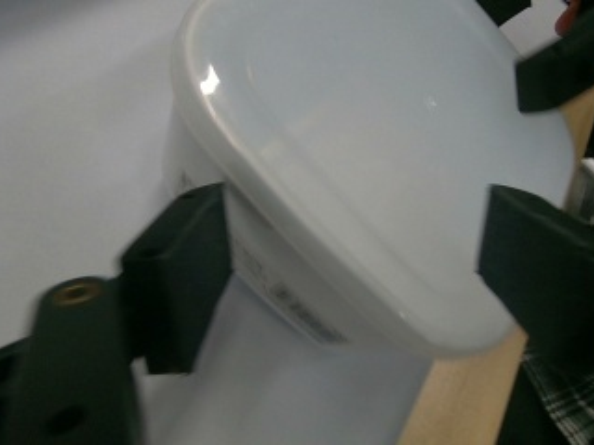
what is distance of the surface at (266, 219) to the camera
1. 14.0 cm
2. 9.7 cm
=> 2. 9.7 cm
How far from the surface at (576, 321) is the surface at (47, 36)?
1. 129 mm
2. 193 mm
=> 2. 193 mm
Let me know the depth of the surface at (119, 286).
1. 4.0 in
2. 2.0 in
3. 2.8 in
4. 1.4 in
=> 3. 2.8 in
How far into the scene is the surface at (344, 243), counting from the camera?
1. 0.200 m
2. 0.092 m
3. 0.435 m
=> 2. 0.092 m
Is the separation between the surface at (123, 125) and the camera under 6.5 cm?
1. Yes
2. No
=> 2. No
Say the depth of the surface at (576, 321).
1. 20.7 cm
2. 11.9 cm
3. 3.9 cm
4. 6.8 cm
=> 4. 6.8 cm
